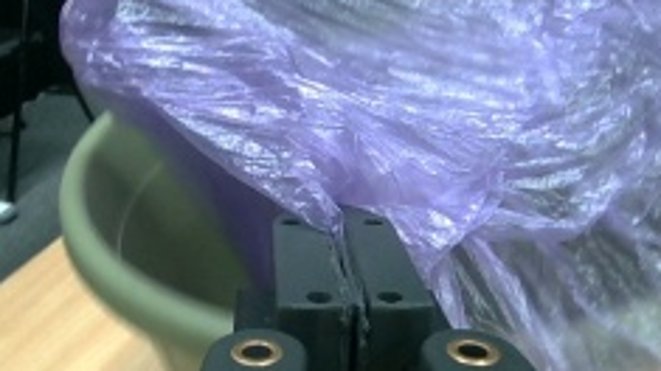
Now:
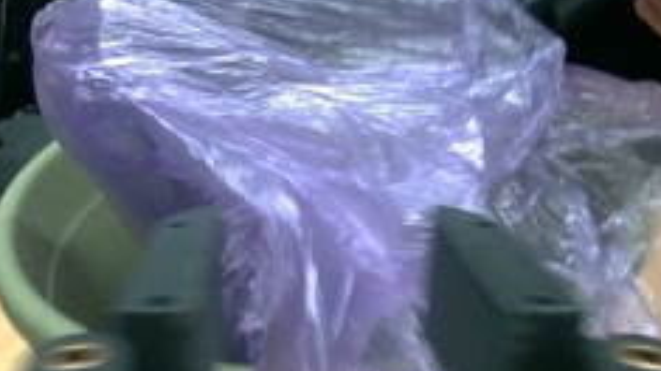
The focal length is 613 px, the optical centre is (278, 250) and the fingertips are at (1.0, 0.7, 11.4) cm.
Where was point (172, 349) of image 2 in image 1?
[336, 343]
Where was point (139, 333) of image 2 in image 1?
[298, 327]
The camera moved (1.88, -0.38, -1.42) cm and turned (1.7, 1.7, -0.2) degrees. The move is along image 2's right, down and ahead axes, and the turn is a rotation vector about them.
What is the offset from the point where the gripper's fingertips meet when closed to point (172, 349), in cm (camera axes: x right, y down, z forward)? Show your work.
Same point in image 1: (336, 343)
Lens distortion: small
Without the rotation = (336, 343) rotated by (-1.7, -1.7, 0.2) degrees = (318, 362)
Shift in x = 318 - 172 = 146 px
Pixels from centre = 318 - 278 = 40 px
Depth = (focal length * move right - pixels from centre * move ahead) / shift = (613 * 1.88 - 40 * (-1.42)) / 146 = (1152.44 - (-56.8)) / 146 = 1209.24 / 146 = 8.3 cm
Right of the camera = (x - centre x) * depth / focal length = (172 - 278) * 8.3 / 613 = -1.4 cm
Down from the camera = (y - centre y) * depth / focal length = (349 - 250) * 8.3 / 613 = 1.3 cm
From the fingertips = (right, down, depth) - fingertips = (-1.4, 1.3, 8.3) - (1.0, 0.7, 11.4) = (-2.4, 0.6, -3.1) cm
Would the fingertips close on that exact spot? maybe
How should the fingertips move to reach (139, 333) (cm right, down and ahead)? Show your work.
Same point in image 1: (298, 327)
Lens distortion: small
Without the rotation = (298, 327) rotated by (-1.7, -1.7, 0.2) degrees = (280, 346)
Shift in x = 280 - 139 = 141 px
Pixels from centre = 280 - 278 = 2 px
Depth = (focal length * move right - pixels from centre * move ahead) / shift = (613 * 1.88 - 2 * (-1.42)) / 141 = (1152.44 - (-2.84)) / 141 = 1155.28 / 141 = 8.2 cm
Right of the camera = (x - centre x) * depth / focal length = (139 - 278) * 8.2 / 613 = -1.9 cm
Down from the camera = (y - centre y) * depth / focal length = (333 - 250) * 8.2 / 613 = 1.1 cm
From the fingertips = (right, down, depth) - fingertips = (-1.9, 1.1, 8.2) - (1.0, 0.7, 11.4) = (-2.9, 0.4, -3.2) cm
Would the fingertips close on that exact spot? maybe
